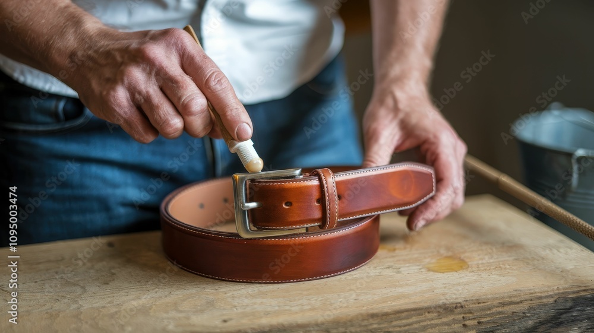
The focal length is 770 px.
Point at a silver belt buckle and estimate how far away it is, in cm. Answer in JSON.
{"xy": [247, 206], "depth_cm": 52.0}
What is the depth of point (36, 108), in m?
0.641
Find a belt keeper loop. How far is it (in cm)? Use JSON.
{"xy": [328, 197], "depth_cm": 53.0}
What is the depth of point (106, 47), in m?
0.537
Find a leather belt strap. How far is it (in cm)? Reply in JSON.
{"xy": [289, 208], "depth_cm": 52.3}
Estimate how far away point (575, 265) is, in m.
0.569
